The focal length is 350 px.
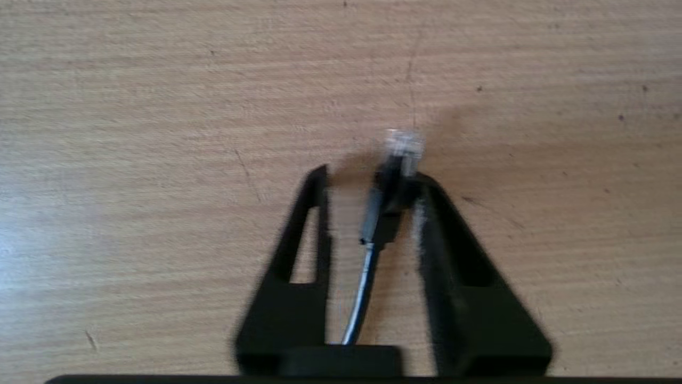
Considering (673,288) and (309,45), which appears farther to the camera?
(673,288)

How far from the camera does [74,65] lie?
0.401 ft

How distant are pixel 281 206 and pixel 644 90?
0.479 feet

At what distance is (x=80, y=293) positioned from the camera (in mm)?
144

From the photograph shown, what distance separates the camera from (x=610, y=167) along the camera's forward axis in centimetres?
13.5

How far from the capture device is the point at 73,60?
12.2 centimetres

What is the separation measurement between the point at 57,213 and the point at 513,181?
7.19 inches

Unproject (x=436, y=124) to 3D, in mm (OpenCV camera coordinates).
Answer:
(36, -28, 130)

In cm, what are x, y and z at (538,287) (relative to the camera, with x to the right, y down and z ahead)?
(8.6, 3.9, 14.9)

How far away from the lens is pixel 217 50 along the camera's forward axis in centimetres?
12.1

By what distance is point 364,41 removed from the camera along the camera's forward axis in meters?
0.121

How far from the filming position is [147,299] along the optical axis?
145 millimetres

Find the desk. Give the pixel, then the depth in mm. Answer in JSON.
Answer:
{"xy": [160, 106], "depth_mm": 126}

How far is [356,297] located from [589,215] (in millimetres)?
103

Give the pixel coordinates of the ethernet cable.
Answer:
(385,203)

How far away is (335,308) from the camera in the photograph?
148 mm

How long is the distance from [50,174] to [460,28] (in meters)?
0.164
